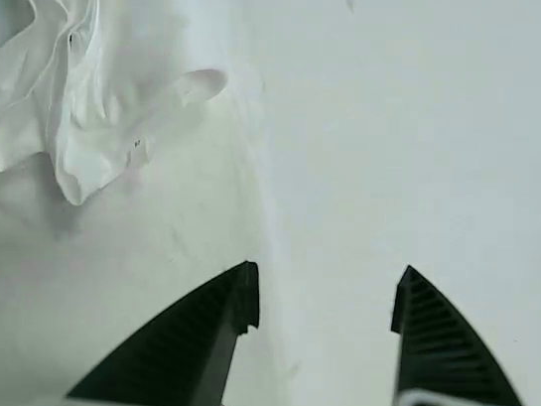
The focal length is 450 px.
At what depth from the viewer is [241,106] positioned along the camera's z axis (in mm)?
278

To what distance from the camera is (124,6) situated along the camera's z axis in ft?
0.856

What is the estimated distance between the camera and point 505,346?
11.05 inches

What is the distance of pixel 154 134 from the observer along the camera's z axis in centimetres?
26.8

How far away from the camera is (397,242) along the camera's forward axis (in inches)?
11.01

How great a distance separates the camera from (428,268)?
11.03 inches

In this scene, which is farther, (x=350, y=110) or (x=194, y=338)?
(x=350, y=110)

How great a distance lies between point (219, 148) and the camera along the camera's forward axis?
272 mm

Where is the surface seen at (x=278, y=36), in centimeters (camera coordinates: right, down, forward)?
(0.5, -10.5, 28.6)

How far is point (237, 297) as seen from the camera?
0.400ft

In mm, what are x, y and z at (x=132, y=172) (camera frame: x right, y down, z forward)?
(-80, -18, 264)

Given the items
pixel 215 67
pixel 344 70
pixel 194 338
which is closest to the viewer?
pixel 194 338

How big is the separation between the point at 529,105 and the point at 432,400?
0.289 m

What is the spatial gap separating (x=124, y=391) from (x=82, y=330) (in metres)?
0.185

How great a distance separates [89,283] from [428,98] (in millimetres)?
237

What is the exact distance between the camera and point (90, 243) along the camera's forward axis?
25.5 centimetres

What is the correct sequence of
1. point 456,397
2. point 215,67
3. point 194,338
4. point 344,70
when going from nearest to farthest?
point 456,397
point 194,338
point 215,67
point 344,70

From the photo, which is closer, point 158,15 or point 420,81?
point 158,15

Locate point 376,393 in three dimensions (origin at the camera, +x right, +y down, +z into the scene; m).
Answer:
(0.064, 0.115, 0.266)

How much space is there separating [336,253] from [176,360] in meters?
0.190

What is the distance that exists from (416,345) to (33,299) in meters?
0.222

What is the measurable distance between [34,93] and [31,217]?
7.1 cm

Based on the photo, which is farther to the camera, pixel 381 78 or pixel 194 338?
pixel 381 78
